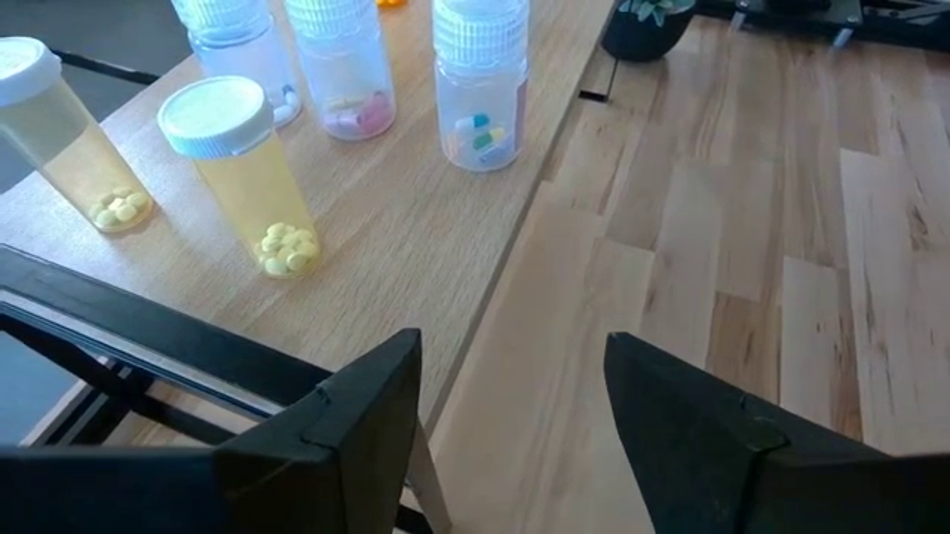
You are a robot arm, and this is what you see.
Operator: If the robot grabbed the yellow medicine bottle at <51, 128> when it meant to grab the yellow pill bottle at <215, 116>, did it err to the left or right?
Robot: Left.
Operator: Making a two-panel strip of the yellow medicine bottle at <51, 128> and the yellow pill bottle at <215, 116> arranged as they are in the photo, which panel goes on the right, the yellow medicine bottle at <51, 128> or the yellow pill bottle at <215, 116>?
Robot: The yellow pill bottle.
